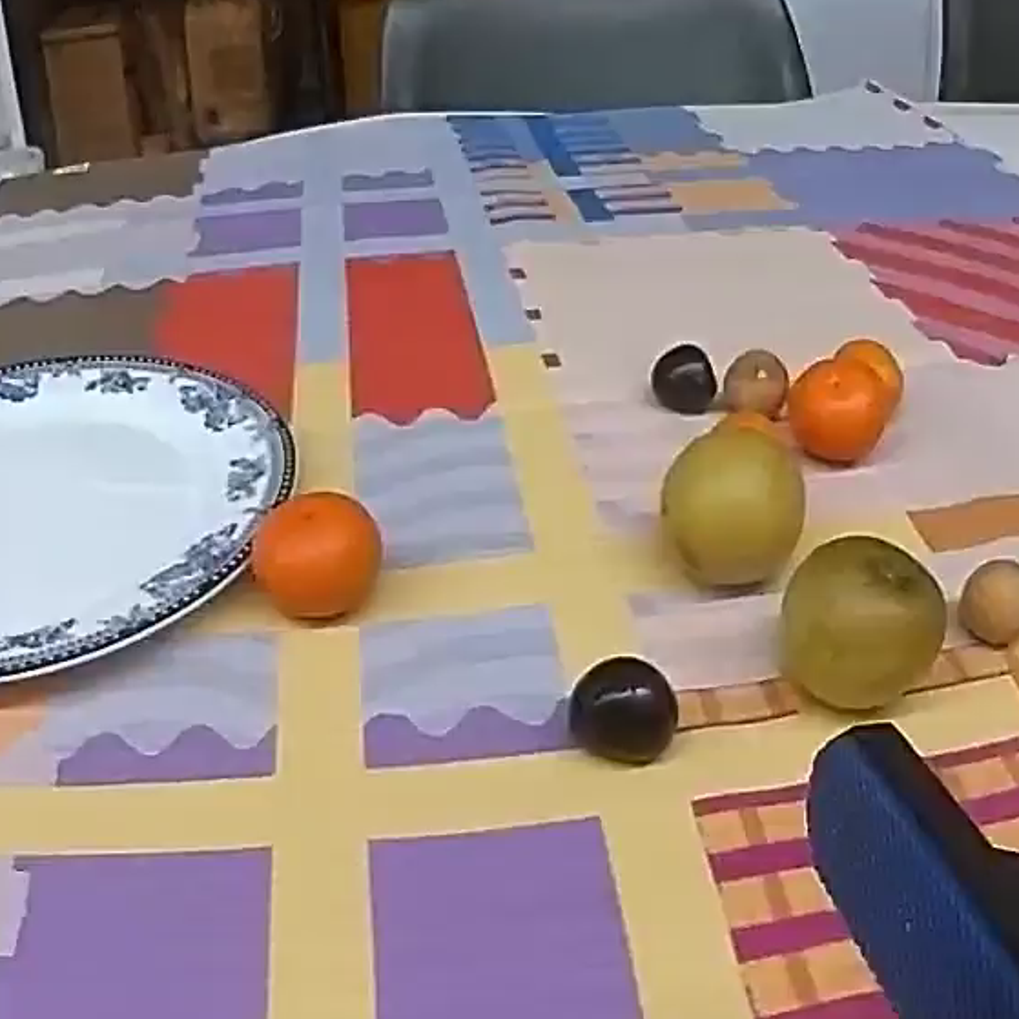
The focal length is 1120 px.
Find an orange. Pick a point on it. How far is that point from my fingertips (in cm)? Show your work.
Where the fingertips would meet: at (344, 706), depth ≈ 13.1 cm
Orange: at (314, 553), depth ≈ 34.0 cm
Forward = object depth - fingertip depth = 34.0 - 13.1 = 20.9 cm
Right of the fingertips ≈ -0.9 cm
Down from the fingertips ≈ 0.8 cm
Total distance = sqrt(forward^2 + right^2 + down^2) = sqrt(20.9^2 + (-0.9)^2 + 0.8^2) = 20.9 cm
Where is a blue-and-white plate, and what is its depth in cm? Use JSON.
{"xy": [19, 520], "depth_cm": 41.4}
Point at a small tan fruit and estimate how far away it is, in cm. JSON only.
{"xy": [1001, 593], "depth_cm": 29.9}
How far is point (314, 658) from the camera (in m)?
0.337
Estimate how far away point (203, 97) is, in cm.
152.2
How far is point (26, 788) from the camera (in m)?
0.299
